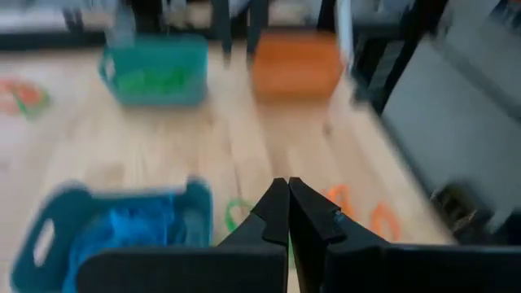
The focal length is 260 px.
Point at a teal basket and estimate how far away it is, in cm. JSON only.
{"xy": [152, 67], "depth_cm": 45.3}
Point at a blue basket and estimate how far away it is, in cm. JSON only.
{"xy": [75, 206], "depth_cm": 26.1}
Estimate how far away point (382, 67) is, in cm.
64.9
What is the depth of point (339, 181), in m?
0.345
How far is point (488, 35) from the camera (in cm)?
255.7
